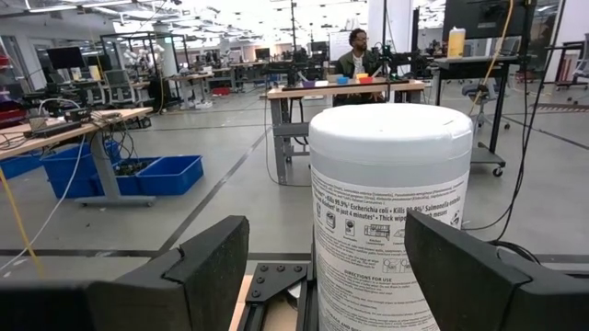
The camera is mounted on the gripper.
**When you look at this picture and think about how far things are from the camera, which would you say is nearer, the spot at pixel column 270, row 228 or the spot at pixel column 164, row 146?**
The spot at pixel column 270, row 228 is in front.

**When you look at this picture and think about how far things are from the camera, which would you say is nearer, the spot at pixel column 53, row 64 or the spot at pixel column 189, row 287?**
The spot at pixel column 189, row 287 is in front.

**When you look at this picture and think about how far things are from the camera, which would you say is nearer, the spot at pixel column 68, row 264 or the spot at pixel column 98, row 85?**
The spot at pixel column 68, row 264 is in front.

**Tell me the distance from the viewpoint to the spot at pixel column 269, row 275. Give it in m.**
0.34 m or so.

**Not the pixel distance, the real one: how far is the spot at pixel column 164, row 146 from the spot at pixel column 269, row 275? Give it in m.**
I'd say 3.71 m.

